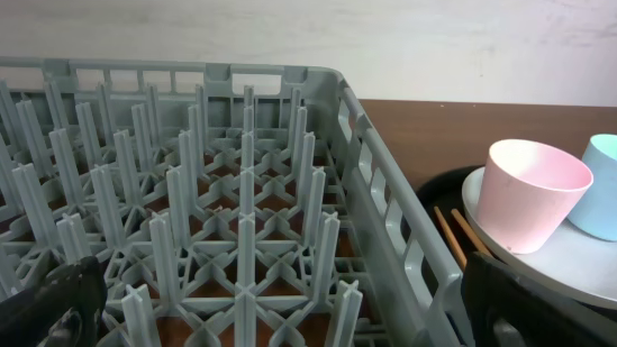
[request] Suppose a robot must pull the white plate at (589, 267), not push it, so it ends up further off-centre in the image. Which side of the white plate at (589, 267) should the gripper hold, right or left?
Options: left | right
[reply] right
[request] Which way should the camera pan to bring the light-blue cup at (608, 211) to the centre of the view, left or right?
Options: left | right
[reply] right
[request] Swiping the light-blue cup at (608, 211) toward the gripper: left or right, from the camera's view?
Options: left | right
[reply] left
